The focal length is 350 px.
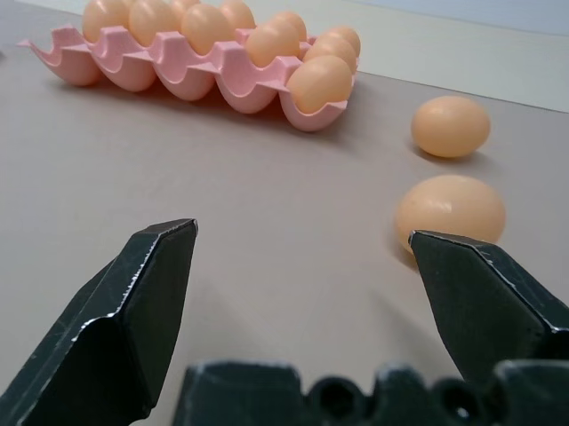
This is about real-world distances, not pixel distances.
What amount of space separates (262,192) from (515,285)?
0.133 m

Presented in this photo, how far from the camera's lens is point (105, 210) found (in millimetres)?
162

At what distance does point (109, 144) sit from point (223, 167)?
0.074 m

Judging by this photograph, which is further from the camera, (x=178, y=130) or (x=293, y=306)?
(x=178, y=130)

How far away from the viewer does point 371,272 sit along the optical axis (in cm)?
14.5

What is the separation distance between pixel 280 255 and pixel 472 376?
0.285 feet

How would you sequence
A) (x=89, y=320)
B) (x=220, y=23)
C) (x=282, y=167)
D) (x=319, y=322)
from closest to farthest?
(x=89, y=320) < (x=319, y=322) < (x=282, y=167) < (x=220, y=23)

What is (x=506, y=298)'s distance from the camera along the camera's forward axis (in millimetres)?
64

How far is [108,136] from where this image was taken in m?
0.219

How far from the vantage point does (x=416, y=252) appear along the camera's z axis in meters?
0.101

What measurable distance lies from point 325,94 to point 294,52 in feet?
0.240

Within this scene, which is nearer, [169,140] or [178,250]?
[178,250]

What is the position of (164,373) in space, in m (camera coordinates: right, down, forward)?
(-0.024, 0.033, 0.072)

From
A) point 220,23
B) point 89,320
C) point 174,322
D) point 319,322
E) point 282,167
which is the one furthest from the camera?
point 220,23

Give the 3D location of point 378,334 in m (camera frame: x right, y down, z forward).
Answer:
(0.034, 0.042, 0.122)

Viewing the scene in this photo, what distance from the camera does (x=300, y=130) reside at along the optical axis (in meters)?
0.239

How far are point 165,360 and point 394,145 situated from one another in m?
0.206

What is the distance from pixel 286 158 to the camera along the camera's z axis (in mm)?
214

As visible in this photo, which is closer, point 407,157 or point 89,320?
point 89,320

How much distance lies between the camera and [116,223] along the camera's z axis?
6.13 inches

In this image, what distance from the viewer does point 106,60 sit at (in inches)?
9.56

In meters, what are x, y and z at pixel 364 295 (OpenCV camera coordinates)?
(0.033, 0.032, 0.135)
